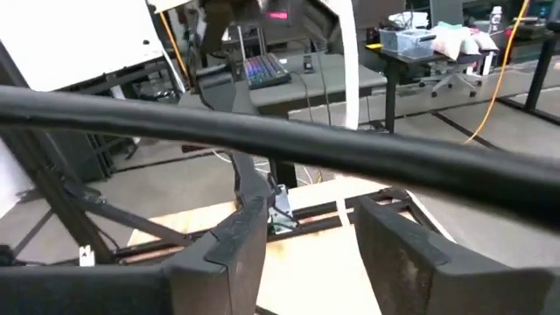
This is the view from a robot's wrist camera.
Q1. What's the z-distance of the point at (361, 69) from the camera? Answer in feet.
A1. roughly 3.4 ft

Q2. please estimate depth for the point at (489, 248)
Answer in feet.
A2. roughly 4.9 ft

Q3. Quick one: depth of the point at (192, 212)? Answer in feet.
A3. roughly 2.6 ft

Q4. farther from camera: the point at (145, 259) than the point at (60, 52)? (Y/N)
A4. N

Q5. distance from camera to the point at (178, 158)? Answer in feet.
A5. roughly 9.1 ft

